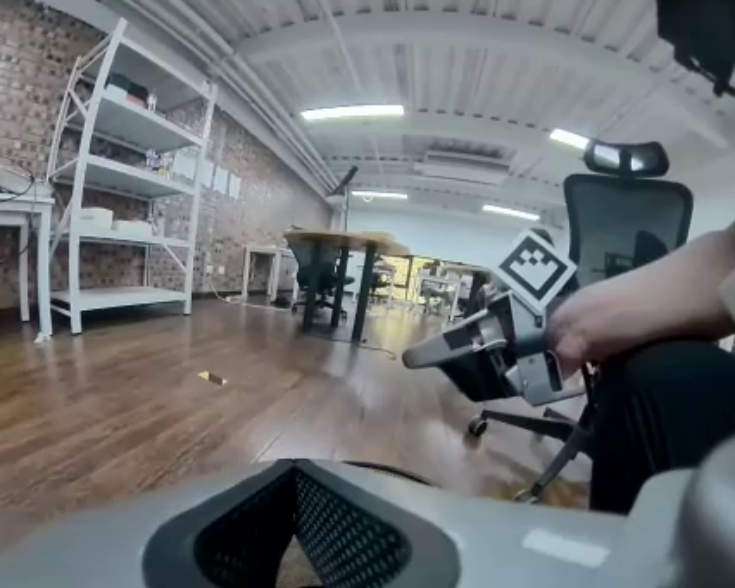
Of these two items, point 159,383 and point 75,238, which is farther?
point 75,238

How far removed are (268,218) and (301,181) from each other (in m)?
1.496

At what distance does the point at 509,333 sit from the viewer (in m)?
0.237

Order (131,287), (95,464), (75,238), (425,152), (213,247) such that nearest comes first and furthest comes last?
(95,464) < (75,238) < (131,287) < (213,247) < (425,152)

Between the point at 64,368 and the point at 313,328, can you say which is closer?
the point at 64,368

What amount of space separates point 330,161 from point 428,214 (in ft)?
8.595

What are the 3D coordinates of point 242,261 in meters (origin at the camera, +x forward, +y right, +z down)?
(3.330, -1.684, -0.496)

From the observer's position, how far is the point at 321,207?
20.634ft

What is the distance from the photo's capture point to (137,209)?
64.97 inches

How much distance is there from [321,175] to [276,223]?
186.8 cm

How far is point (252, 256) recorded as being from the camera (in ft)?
11.691

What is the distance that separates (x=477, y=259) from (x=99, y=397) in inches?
276.66

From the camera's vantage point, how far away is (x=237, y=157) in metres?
2.961

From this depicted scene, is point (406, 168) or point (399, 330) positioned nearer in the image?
point (399, 330)

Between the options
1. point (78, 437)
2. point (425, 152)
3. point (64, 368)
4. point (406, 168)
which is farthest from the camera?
point (406, 168)

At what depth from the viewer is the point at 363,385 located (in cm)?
112.2

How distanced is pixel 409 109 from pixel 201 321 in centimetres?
389.3

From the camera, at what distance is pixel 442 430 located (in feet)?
2.819

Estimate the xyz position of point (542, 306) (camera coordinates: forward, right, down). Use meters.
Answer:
(0.226, 0.157, 0.006)

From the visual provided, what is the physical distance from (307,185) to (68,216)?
4839 mm

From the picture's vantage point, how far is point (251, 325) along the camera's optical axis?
1.786 meters

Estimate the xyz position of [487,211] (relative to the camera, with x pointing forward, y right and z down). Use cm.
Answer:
(641.4, 294.3, -203.5)

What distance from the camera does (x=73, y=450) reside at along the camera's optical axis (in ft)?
0.923
